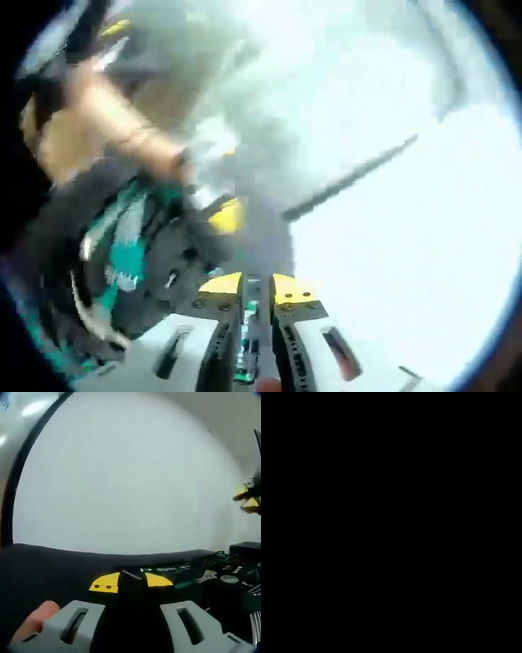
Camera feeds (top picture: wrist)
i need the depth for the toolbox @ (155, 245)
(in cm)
about 23.4 centimetres
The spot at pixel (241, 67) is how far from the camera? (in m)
about 0.581 metres
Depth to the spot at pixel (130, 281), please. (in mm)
about 162 millimetres
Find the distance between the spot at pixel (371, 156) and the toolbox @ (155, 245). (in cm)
about 98.9 centimetres
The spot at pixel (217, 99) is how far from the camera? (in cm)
about 66.4 centimetres
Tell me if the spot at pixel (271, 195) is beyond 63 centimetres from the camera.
yes
